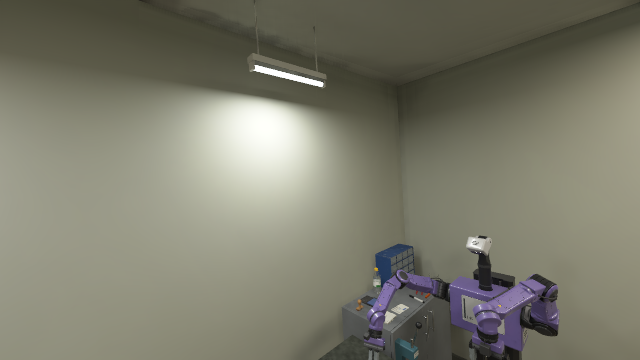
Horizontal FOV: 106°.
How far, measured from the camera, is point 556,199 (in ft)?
5.627

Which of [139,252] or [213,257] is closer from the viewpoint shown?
[139,252]

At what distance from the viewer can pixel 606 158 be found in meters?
1.531

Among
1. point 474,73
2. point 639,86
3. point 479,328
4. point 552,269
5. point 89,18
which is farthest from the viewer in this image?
point 474,73

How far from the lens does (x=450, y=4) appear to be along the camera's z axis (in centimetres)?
131.0

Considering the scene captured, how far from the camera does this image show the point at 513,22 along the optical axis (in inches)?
59.90

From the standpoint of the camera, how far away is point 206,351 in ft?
4.240

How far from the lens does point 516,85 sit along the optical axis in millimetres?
1836

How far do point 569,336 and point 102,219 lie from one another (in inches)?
114.63

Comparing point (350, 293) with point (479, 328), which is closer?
point (479, 328)

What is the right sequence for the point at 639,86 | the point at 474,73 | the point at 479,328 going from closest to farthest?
the point at 479,328
the point at 639,86
the point at 474,73

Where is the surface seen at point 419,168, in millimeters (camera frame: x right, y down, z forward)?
(998, -115, 2448)

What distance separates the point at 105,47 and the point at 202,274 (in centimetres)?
113.8

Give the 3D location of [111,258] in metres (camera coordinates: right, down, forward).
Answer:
(-0.898, 0.338, 1.051)

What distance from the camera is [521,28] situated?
1597mm

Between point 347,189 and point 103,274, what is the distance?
1.559m

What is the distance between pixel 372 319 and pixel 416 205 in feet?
5.041

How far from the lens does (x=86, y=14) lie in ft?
3.333

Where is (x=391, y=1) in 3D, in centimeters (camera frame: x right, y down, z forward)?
(36.8, -91.8, 125.5)

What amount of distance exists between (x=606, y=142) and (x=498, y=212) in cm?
75.5

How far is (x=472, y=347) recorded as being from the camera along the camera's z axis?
3.151 feet

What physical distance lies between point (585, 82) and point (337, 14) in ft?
5.444

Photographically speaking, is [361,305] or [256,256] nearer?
[256,256]
